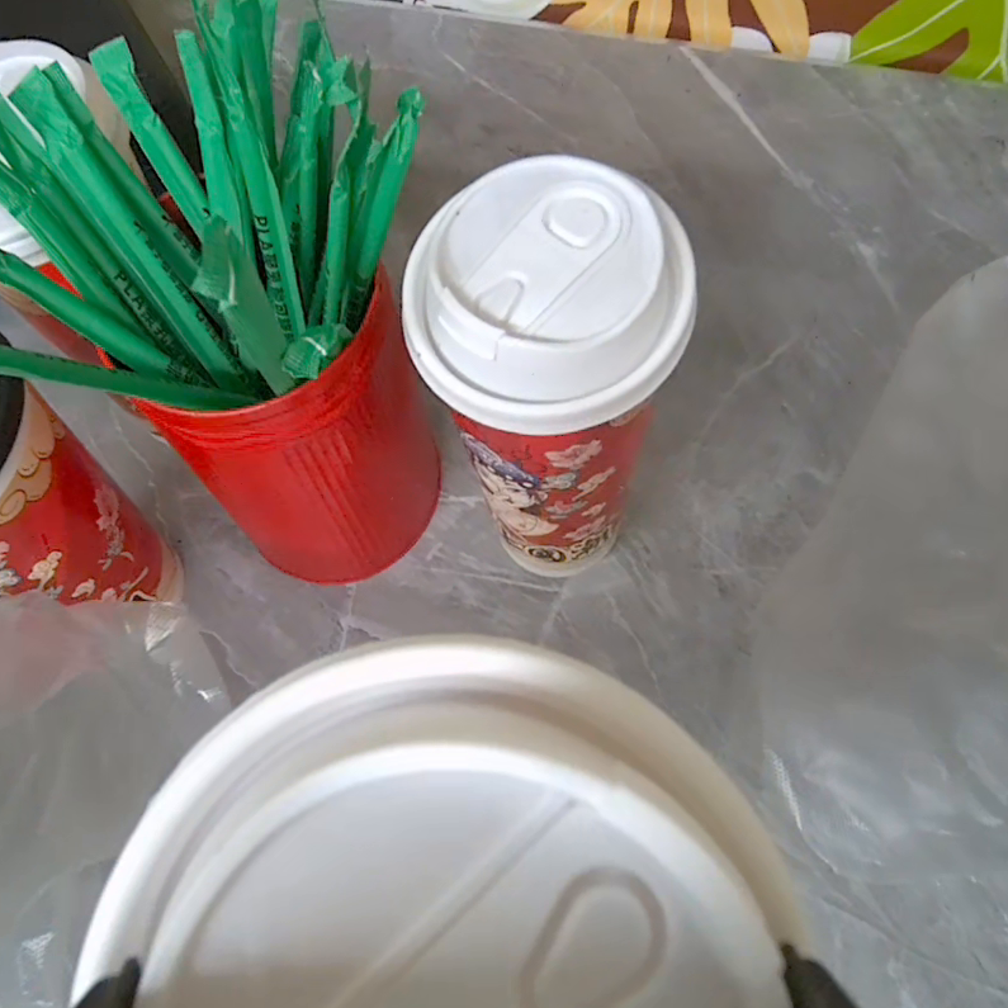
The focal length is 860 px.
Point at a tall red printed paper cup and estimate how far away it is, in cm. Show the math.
Location: (549, 278)
Endpoints: (403, 309), (651, 398)
Size in the image = √((651 - 403)² + (398 - 309)²) = 263 px
Physical size ≈ 8.0 cm
Distance = focal length × physical size / size in the image = 860 × 8.0 / 263 = 26.2 cm
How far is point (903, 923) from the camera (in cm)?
33.4
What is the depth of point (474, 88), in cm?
52.6
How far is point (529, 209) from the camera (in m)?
0.260
